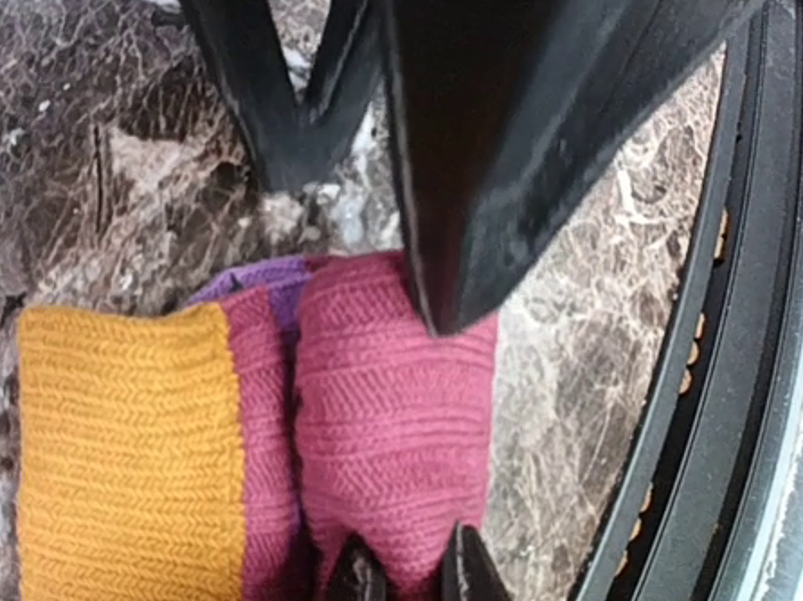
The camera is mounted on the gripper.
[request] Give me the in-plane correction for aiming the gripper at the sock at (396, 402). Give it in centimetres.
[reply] left by 0.2 and up by 2.7
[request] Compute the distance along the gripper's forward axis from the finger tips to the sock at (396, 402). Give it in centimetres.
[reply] 0.5
